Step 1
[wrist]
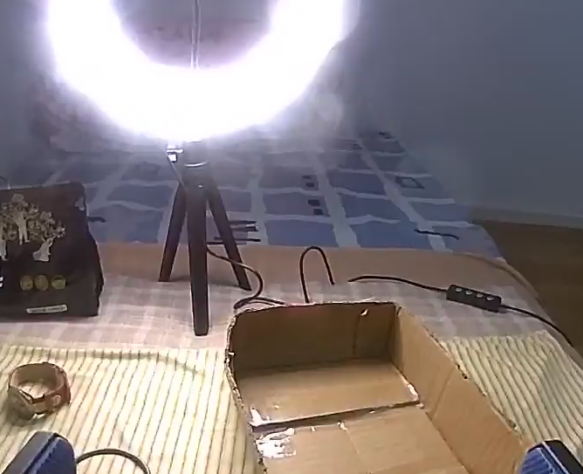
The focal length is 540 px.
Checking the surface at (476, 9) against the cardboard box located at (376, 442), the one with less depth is the cardboard box located at (376, 442).
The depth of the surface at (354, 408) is 444mm.
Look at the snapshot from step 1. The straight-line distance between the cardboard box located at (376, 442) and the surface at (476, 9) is 1695mm.
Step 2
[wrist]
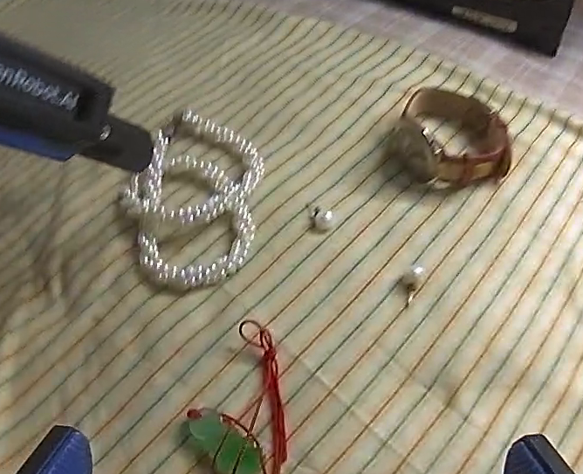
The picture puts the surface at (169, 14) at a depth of 360mm.
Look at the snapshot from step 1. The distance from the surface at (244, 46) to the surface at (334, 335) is 293mm.
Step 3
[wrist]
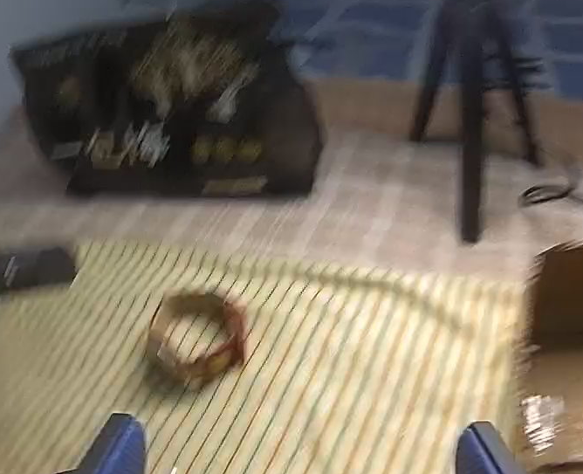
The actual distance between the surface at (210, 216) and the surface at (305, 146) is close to 88mm.
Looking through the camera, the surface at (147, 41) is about 355mm away.
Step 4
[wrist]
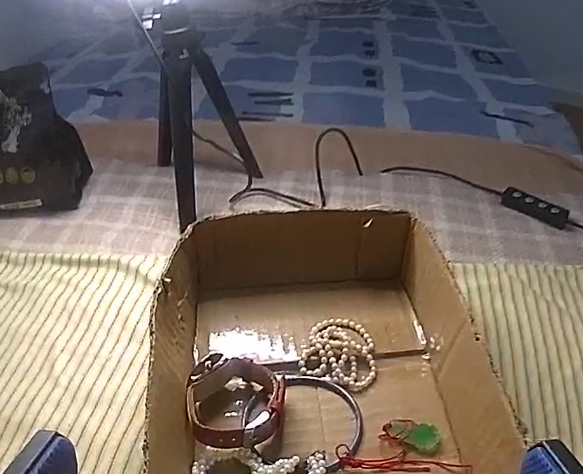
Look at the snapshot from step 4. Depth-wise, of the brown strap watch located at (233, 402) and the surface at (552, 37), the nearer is the brown strap watch located at (233, 402).
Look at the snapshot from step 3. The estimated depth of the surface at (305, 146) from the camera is 383mm.
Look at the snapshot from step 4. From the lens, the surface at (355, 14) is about 1143mm away.
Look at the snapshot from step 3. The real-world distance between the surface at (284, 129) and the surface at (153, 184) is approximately 123mm.
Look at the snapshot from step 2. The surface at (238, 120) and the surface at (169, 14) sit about 136mm from each other.
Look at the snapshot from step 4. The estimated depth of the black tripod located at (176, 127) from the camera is 459mm.
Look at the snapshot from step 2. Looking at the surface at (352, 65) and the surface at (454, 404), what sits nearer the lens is the surface at (454, 404).
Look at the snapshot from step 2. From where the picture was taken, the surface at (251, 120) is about 289mm away.
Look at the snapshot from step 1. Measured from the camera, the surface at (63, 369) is 445mm away.
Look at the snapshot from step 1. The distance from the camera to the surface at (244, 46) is 503mm.
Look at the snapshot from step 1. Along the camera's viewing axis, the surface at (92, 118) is 1249mm out.
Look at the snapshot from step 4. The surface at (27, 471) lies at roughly 87mm from the camera.
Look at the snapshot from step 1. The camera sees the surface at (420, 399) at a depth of 454mm.
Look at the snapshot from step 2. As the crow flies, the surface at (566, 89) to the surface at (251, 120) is 204mm.
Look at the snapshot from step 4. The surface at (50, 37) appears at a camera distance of 1087mm.
